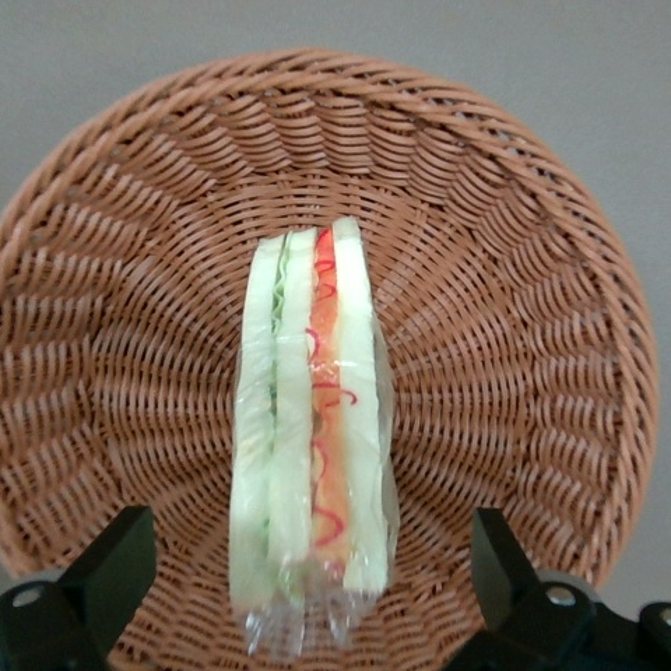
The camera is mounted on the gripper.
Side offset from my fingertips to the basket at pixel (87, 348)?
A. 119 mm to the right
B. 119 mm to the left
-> B
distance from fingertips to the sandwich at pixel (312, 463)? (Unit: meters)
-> 0.016 m
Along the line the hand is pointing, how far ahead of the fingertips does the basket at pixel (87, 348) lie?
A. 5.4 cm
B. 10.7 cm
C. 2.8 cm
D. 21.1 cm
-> B
